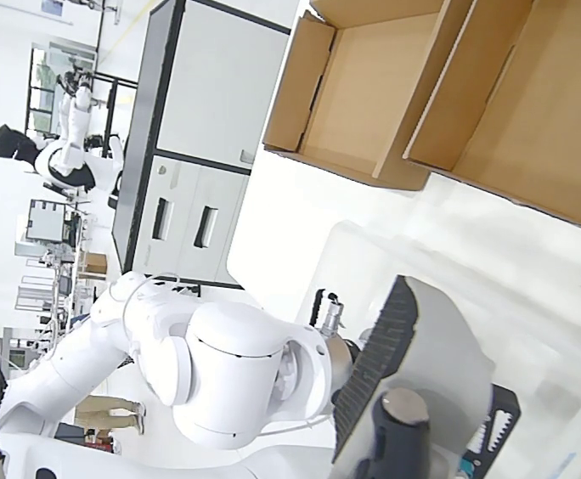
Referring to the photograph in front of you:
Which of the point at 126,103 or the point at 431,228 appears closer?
the point at 431,228

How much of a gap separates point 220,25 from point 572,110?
2.765 ft

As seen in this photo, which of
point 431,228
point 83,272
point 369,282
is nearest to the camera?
point 431,228

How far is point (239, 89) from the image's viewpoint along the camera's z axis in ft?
3.57

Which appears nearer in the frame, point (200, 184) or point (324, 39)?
point (324, 39)

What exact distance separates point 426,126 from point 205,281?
835 mm

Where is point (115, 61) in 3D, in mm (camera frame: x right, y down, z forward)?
(-2009, -2041, 4580)

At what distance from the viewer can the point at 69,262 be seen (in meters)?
3.68

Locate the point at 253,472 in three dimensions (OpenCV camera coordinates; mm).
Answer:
(-48, 304, 497)

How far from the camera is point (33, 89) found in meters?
4.63

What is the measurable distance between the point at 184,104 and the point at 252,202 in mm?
321

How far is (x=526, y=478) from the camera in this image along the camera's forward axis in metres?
0.37

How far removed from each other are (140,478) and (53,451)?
0.346 feet

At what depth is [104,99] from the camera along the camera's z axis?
2492 millimetres

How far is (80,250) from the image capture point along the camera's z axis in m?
3.47

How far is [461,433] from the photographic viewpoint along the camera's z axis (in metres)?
0.08

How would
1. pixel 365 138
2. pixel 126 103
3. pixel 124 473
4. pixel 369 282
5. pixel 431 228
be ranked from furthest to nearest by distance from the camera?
1. pixel 126 103
2. pixel 365 138
3. pixel 369 282
4. pixel 431 228
5. pixel 124 473

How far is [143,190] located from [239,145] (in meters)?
0.29

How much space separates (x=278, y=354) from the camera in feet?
0.98

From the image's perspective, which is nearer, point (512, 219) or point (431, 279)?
point (512, 219)

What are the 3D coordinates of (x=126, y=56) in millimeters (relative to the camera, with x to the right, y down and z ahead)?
(-1791, -1982, 4357)

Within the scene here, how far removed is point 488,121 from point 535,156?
0.07 meters

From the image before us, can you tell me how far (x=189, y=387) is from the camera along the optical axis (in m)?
0.28
